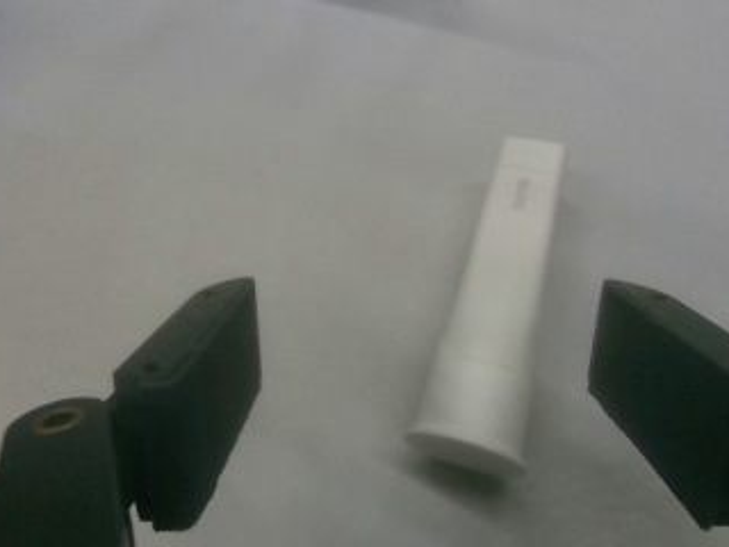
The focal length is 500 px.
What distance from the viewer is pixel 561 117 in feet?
0.557

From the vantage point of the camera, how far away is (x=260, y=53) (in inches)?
8.23

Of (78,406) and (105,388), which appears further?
(105,388)

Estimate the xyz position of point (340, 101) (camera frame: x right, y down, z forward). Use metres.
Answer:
(-0.009, -0.065, 0.189)

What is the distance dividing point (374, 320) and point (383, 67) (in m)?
0.108

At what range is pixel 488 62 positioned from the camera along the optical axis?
0.187m

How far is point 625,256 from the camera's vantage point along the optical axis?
0.463 feet

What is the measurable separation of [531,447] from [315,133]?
127 millimetres

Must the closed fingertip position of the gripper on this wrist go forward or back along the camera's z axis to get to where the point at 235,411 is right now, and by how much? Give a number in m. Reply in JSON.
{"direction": "back", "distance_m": 0.029}

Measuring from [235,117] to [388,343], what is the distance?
4.38 inches

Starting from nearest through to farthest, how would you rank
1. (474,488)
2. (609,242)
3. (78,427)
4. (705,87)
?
1. (78,427)
2. (474,488)
3. (609,242)
4. (705,87)

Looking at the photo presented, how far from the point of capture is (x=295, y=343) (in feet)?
0.470

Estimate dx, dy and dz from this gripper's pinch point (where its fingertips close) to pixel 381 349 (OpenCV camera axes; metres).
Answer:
(-0.007, 0.015, 0.026)

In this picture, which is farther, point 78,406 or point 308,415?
point 308,415

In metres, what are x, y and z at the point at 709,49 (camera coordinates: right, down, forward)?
(0.126, -0.082, 0.176)

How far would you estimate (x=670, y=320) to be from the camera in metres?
0.076

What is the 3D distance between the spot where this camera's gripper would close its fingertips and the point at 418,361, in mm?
29

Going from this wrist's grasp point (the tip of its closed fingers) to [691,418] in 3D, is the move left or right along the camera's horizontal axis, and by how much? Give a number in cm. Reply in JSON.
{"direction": "right", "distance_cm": 3.5}

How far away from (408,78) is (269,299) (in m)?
0.102

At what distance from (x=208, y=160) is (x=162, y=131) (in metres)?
0.028

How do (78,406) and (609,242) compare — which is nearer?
(78,406)

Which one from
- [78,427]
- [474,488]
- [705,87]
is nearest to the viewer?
[78,427]

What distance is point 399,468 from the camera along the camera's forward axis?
4.84 inches

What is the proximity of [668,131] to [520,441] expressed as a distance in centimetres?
12.2

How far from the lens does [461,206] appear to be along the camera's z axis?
0.518 ft

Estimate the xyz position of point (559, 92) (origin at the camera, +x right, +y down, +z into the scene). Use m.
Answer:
(0.070, -0.065, 0.175)

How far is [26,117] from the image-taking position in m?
0.209
